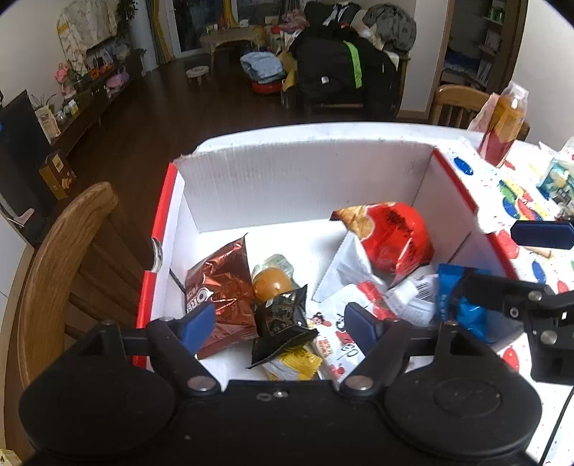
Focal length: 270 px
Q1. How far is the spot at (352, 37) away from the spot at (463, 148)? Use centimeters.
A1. 157.1 centimeters.

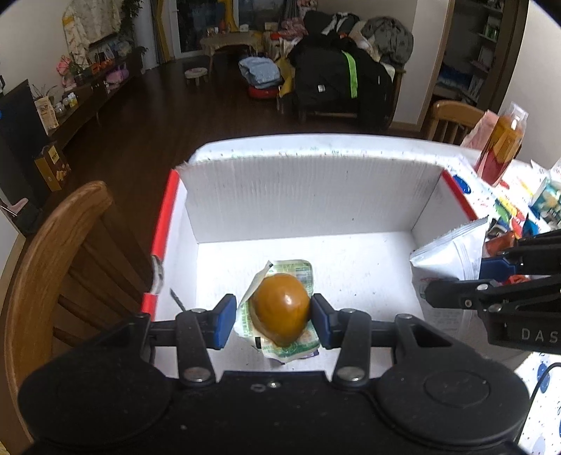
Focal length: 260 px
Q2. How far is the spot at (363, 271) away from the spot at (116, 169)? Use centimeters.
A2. 187.0 centimeters.

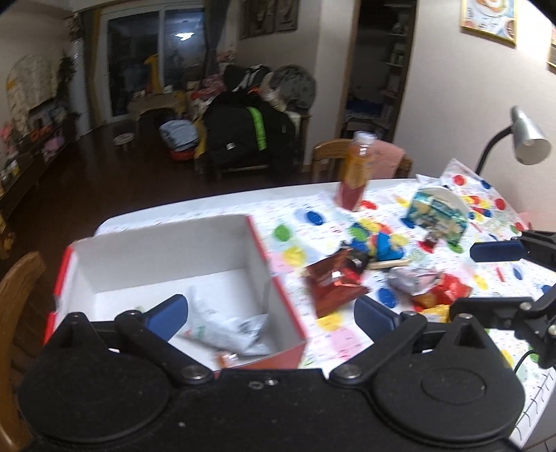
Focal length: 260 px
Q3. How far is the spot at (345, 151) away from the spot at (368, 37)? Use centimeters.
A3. 333.7 centimeters.

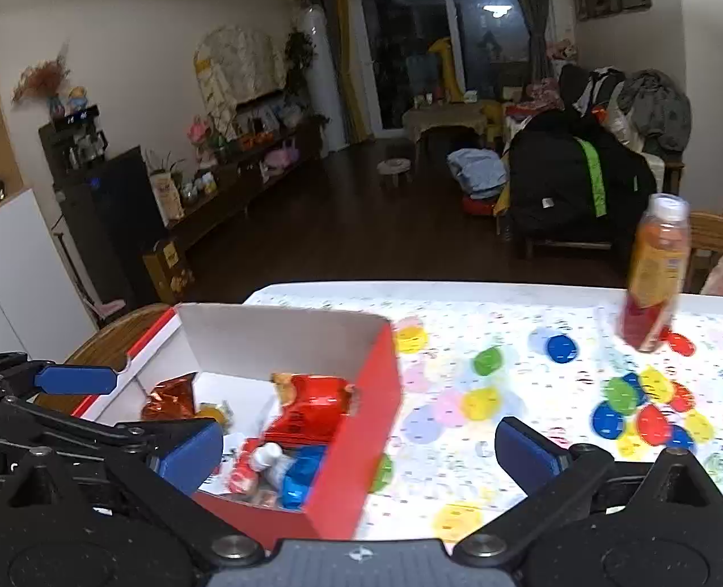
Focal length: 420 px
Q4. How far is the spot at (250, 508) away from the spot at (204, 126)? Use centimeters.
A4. 333.8 centimeters.

